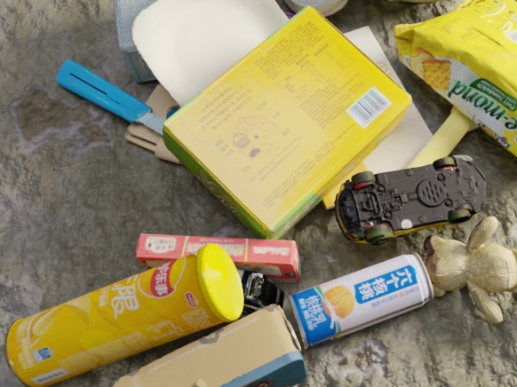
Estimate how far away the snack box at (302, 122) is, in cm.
84.3
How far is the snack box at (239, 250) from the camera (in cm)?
80.8
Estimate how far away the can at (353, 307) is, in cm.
79.4
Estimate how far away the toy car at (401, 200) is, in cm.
81.3
